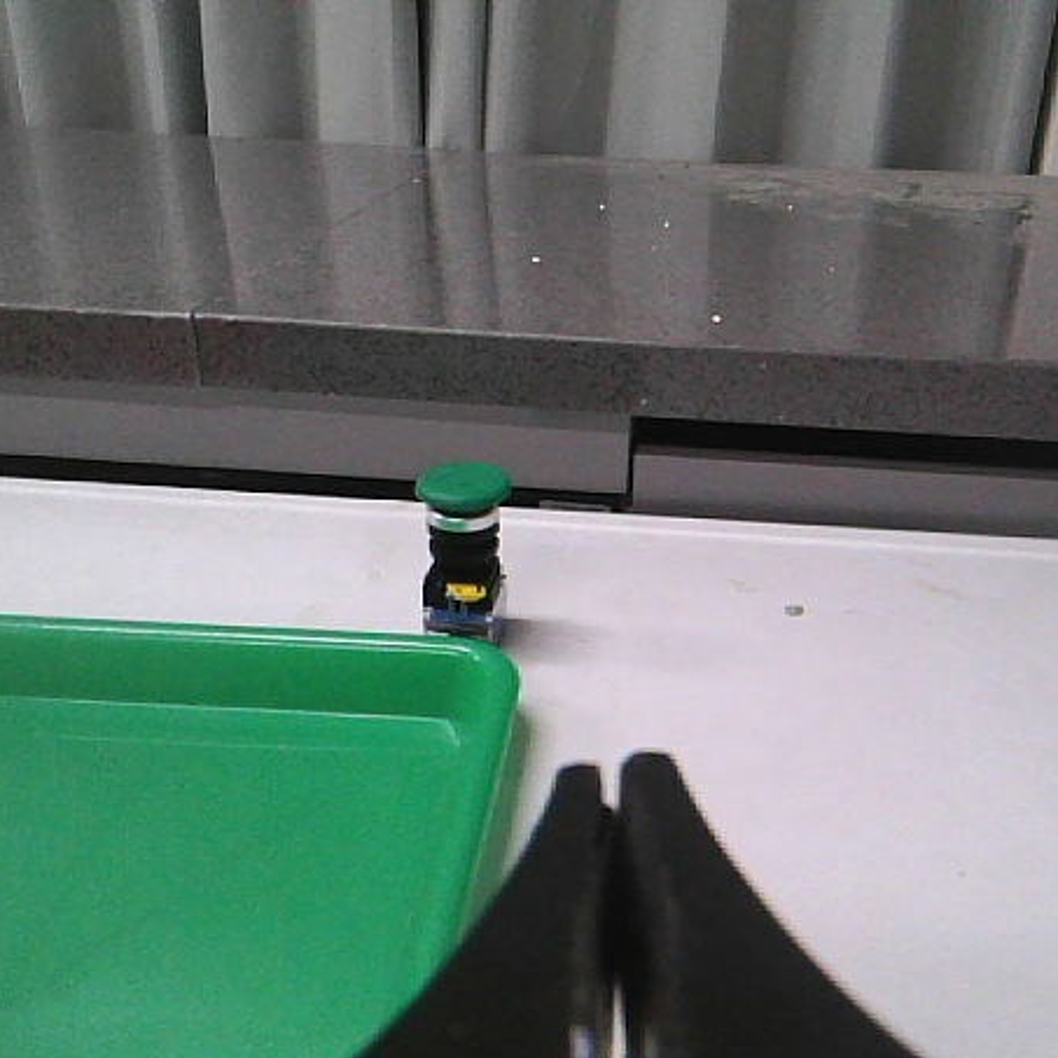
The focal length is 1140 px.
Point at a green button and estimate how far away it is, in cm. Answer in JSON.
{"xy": [456, 489], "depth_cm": 45.8}
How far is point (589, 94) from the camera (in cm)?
111.1
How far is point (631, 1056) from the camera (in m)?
0.100
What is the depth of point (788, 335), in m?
0.596
